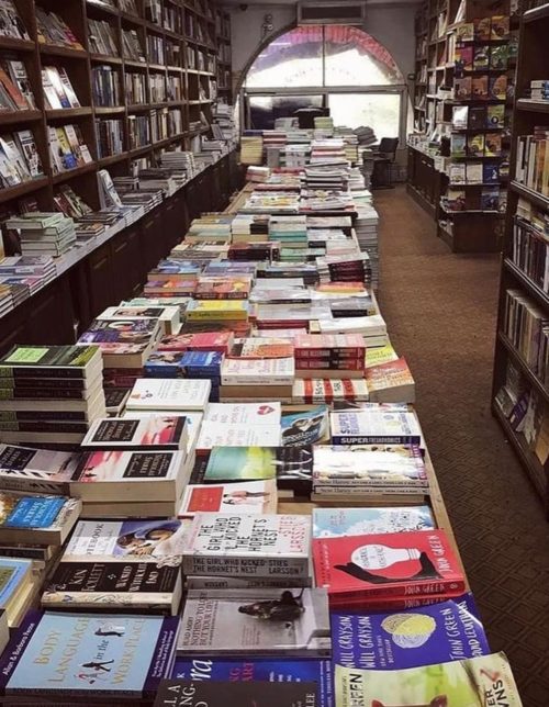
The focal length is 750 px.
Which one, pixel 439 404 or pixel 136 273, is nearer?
pixel 439 404

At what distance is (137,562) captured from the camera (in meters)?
1.46

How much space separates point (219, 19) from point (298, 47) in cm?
216

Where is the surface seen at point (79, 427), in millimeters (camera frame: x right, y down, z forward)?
(-486, 185, 1877)

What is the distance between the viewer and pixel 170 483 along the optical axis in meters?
1.63

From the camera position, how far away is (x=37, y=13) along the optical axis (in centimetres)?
444

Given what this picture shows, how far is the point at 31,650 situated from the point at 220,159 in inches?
382

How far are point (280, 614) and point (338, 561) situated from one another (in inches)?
8.5

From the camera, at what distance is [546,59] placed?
344cm

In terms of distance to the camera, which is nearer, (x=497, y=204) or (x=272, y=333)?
(x=272, y=333)

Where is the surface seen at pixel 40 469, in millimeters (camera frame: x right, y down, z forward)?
(-535, 265, 1719)

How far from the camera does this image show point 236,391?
2.31 meters

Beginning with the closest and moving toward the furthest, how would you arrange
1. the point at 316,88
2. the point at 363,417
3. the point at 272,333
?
the point at 363,417 < the point at 272,333 < the point at 316,88

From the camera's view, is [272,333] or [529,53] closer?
[272,333]

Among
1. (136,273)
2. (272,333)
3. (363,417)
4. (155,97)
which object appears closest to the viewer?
(363,417)

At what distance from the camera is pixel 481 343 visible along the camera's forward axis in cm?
523

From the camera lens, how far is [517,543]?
9.73ft

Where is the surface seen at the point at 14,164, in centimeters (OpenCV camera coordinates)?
(-132, -96, 383)

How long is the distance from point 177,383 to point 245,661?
3.60 feet

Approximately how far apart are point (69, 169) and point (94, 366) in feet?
9.95

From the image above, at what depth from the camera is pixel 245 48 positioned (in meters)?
13.2

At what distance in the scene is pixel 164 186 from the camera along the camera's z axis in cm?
648

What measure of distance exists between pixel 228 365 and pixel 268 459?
0.54 meters
